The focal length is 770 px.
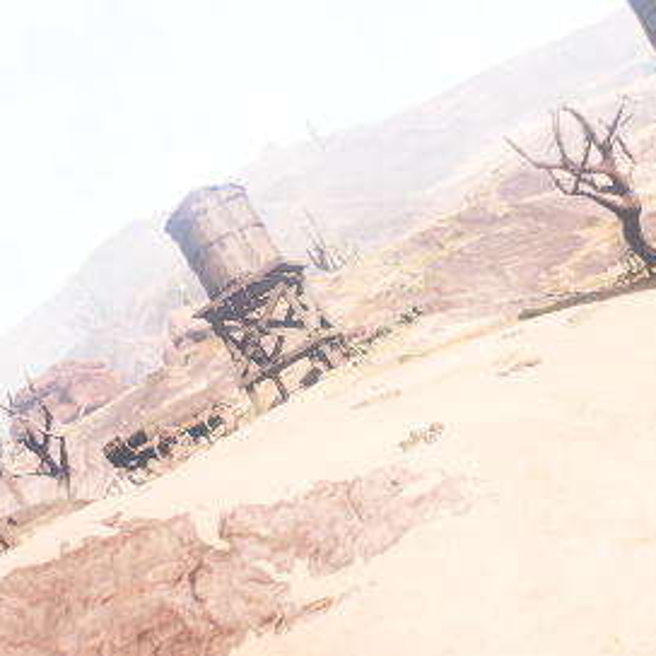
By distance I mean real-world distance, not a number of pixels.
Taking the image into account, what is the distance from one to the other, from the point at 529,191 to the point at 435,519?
51345 millimetres

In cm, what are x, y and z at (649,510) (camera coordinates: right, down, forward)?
(247, 139, 551)

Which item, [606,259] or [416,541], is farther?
[606,259]

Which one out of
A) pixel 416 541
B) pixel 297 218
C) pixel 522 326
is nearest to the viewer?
pixel 416 541

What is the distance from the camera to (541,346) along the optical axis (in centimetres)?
1346

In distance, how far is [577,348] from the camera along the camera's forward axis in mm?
11865

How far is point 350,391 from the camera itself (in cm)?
1950

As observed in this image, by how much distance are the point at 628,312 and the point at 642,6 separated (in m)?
7.55

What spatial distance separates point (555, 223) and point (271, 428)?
26.5m

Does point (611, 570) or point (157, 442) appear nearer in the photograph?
point (611, 570)

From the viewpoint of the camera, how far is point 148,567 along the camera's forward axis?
9579 millimetres

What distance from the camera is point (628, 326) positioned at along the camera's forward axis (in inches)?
466

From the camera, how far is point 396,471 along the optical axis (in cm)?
911

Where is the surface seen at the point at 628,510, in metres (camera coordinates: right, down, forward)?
(2.42, 1.46, 5.82)

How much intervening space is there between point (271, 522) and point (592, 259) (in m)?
27.9

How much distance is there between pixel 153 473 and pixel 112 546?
10618mm

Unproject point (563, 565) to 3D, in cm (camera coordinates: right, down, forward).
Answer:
(179, 180, 555)

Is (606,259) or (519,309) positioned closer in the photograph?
(519,309)

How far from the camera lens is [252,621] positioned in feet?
27.3

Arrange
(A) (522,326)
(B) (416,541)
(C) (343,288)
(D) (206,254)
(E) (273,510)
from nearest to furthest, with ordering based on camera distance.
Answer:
(B) (416,541) → (E) (273,510) → (A) (522,326) → (D) (206,254) → (C) (343,288)

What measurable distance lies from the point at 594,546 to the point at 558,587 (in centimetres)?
51

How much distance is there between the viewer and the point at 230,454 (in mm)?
16705

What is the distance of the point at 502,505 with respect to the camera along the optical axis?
24.9 feet
